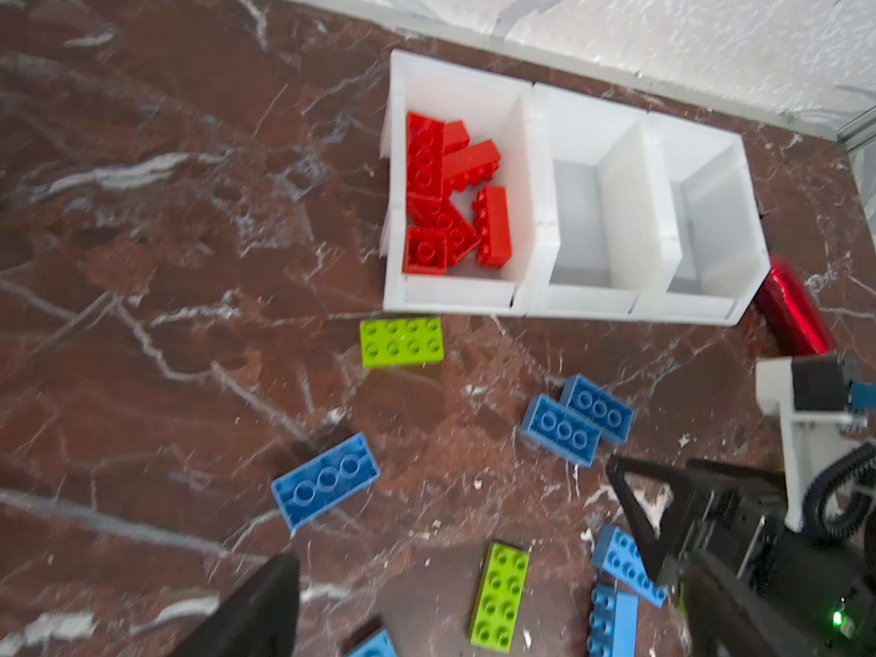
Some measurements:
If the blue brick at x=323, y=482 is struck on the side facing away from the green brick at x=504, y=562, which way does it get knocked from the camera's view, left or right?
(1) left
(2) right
2
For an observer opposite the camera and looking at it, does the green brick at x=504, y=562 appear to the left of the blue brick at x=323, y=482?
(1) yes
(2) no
1
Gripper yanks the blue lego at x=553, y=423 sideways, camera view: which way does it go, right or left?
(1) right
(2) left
2
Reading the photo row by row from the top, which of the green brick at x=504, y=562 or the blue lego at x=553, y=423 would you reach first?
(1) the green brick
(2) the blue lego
2
